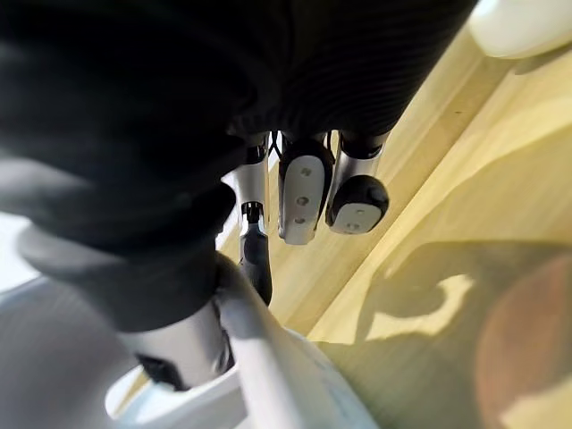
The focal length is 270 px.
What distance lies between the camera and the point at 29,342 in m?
0.082

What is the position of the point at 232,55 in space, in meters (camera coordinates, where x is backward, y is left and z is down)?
(-0.043, 0.007, -0.027)

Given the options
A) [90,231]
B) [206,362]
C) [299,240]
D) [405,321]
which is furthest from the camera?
[299,240]

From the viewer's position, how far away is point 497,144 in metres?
0.101

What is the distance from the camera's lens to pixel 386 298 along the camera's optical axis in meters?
0.108

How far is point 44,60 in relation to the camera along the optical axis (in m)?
0.033

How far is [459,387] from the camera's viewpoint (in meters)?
0.078

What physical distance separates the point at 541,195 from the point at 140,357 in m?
0.113

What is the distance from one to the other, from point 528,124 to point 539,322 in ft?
0.216

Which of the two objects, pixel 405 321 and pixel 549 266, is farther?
pixel 405 321

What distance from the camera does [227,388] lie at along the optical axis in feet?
0.249

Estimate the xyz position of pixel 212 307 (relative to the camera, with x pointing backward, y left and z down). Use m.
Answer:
(-0.072, 0.018, 0.022)

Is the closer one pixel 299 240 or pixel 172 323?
pixel 172 323

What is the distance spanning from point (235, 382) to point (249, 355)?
2.0 centimetres

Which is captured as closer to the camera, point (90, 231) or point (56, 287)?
point (90, 231)

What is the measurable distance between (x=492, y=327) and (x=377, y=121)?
0.068 metres

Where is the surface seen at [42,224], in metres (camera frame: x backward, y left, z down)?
(-0.048, 0.042, 0.000)

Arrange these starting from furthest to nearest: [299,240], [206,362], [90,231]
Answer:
[299,240], [206,362], [90,231]

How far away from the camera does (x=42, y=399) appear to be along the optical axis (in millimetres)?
79

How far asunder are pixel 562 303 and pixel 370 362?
0.057 meters

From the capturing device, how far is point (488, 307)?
7.9 centimetres

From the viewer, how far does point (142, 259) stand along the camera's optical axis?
0.171 ft

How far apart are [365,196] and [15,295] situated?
12.5 cm
